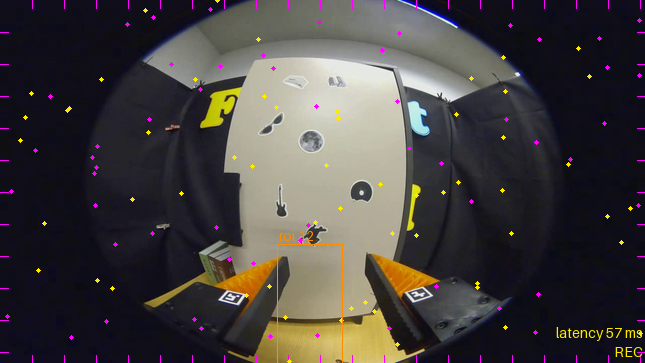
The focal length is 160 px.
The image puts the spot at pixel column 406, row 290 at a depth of 65 mm.
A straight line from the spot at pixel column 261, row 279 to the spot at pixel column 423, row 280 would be 108 mm long.
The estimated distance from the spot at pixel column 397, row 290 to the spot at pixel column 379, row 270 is 31 mm.
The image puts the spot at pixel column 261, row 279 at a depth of 85 mm.
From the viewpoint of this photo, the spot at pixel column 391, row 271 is 94 mm away.
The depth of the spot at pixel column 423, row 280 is 72 mm.
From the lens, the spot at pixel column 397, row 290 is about 68 mm away.
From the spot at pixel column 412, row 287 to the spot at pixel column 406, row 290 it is 6 mm.
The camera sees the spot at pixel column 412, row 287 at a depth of 67 mm.
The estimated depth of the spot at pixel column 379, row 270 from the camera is 98 mm.
